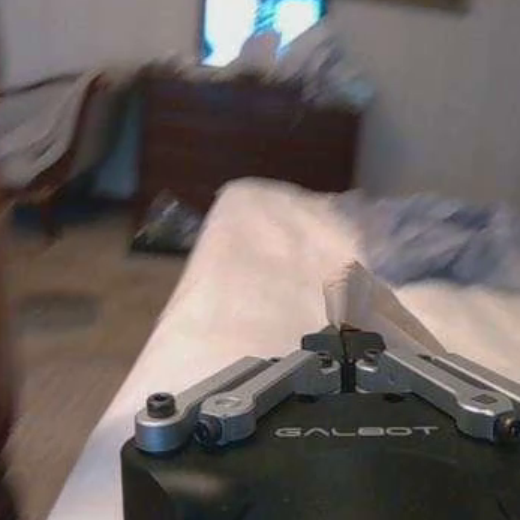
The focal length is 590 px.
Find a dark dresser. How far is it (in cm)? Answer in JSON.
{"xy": [209, 132], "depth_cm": 306.0}
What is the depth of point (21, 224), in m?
3.067
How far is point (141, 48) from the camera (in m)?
3.424
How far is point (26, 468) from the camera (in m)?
1.363
